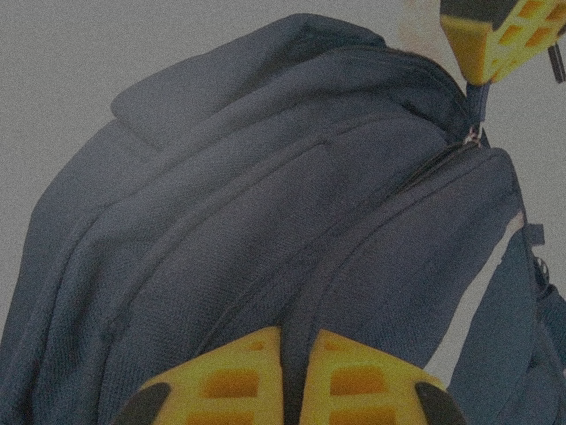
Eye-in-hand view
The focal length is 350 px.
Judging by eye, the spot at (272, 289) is 12 centimeters from the camera.
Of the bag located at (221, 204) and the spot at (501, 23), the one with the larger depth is the spot at (501, 23).
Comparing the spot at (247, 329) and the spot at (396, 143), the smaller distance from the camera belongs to the spot at (247, 329).
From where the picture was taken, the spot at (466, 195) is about 16 centimeters away.
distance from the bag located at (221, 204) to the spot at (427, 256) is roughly 9 centimeters
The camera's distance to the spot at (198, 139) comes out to 12 centimeters.
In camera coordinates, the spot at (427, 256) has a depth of 14 centimeters.
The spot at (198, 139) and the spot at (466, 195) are 12 centimeters apart.
